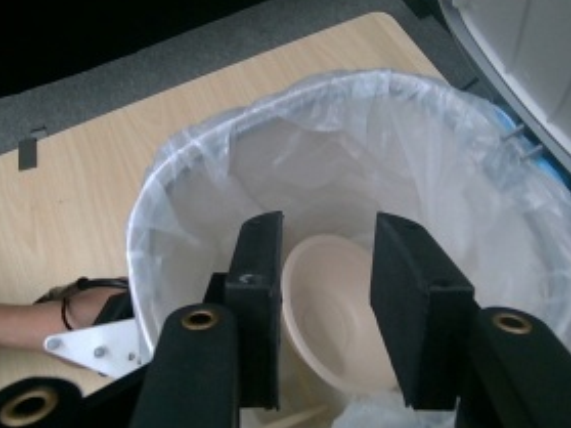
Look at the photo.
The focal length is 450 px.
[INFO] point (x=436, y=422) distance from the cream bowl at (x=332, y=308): 22.6 centimeters
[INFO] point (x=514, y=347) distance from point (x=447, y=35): 155.3 centimeters
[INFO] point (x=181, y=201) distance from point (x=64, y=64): 116.4 centimeters
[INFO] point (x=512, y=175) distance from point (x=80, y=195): 45.3 centimeters
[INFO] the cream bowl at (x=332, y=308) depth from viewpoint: 40.4 centimeters
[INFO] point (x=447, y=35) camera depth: 141.7 centimeters
